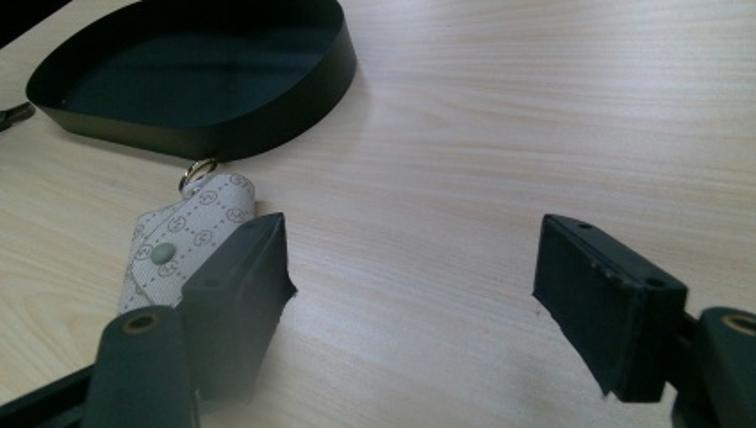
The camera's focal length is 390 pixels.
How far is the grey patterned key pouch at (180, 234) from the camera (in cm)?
17.3
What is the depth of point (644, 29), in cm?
22.0
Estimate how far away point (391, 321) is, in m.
0.157
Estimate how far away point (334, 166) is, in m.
0.216
